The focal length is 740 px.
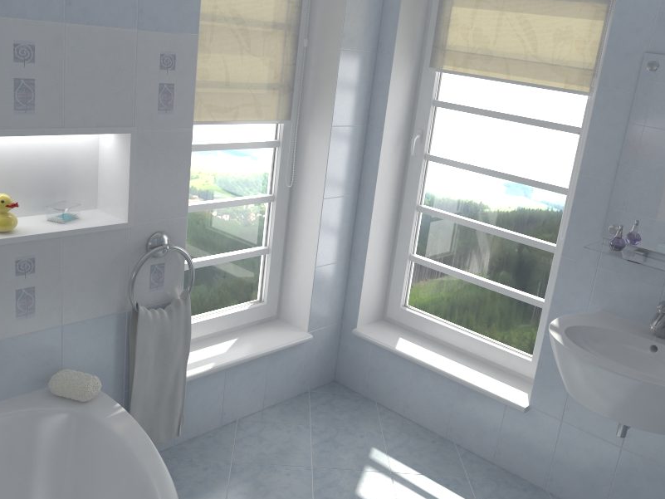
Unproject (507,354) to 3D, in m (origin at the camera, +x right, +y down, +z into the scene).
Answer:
(0.80, 0.48, 3.35)

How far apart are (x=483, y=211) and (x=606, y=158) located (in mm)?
724

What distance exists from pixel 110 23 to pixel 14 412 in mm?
1288

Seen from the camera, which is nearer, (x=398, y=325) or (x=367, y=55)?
(x=367, y=55)

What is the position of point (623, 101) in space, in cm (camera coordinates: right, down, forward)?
(106, -54, 265)

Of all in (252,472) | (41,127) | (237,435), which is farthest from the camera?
(237,435)

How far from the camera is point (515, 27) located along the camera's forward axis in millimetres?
3082

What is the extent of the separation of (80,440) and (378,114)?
6.22ft

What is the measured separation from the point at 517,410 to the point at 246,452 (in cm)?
117

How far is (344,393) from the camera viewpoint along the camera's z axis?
3.72 meters

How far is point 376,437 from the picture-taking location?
11.0 feet

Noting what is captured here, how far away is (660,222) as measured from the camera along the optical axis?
103 inches

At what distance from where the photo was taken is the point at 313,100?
3.33 metres

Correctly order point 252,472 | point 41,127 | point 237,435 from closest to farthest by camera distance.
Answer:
point 41,127 → point 252,472 → point 237,435

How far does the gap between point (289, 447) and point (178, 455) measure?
473 millimetres

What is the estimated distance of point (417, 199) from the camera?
11.7 feet

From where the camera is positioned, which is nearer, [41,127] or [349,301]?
[41,127]

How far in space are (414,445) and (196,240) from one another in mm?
1338

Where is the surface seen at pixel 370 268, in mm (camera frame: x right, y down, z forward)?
(189, 94, 3635)

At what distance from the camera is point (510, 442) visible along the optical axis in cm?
318

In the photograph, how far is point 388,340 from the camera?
3.59 metres

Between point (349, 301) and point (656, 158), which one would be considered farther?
point (349, 301)

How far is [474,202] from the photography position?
11.1 feet
